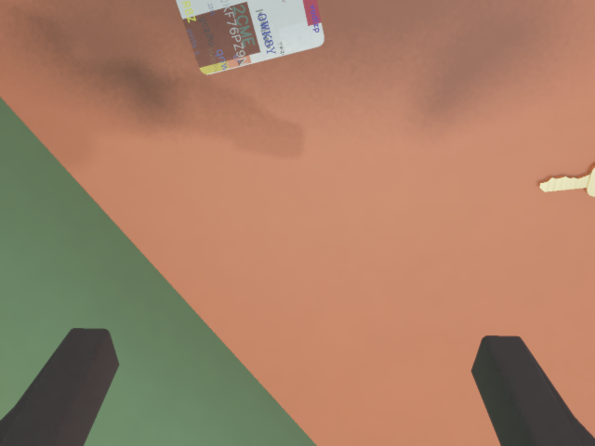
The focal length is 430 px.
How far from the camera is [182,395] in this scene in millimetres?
422

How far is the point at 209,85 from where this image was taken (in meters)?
0.189

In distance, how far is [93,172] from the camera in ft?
0.695

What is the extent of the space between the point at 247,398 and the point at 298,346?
0.289 meters

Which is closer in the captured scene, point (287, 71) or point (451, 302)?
point (287, 71)

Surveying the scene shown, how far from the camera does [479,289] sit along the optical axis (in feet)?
0.827

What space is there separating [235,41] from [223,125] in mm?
37

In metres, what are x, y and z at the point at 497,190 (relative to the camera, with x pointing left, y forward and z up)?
(-0.100, 0.217, 0.016)

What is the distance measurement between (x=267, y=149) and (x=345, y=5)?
0.229 ft

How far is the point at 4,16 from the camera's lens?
17.5 centimetres

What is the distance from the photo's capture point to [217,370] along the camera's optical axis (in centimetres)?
49.2

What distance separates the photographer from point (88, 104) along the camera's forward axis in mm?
194

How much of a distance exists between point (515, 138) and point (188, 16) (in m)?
0.155

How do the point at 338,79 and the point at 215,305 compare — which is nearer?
the point at 338,79

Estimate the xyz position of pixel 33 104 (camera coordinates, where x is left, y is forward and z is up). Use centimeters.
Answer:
(11.8, 19.4, 5.3)

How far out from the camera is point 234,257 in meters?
0.240

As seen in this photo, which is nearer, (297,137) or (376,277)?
(297,137)
